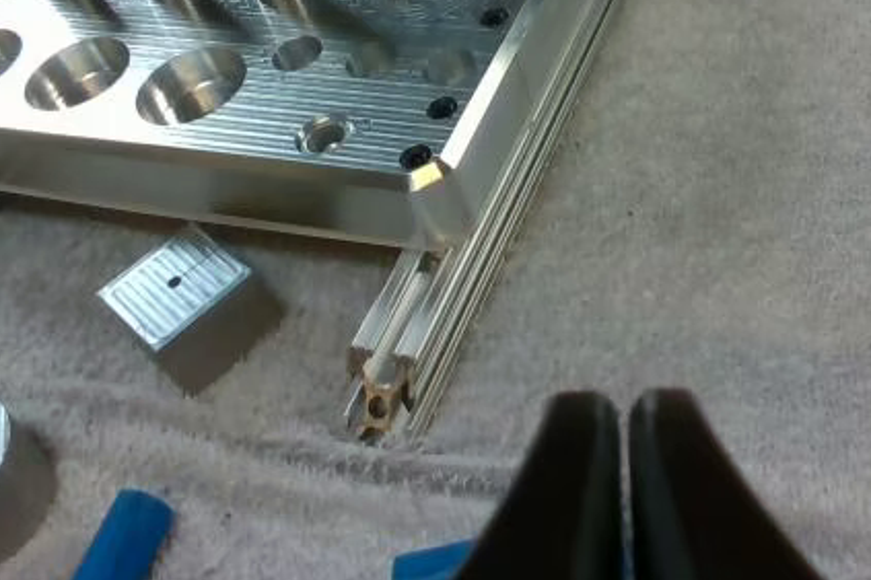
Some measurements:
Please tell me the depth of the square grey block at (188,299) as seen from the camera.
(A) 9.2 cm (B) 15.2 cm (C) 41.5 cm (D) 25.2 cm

(C) 41.5 cm

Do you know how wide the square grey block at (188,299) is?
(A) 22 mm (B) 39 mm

(B) 39 mm

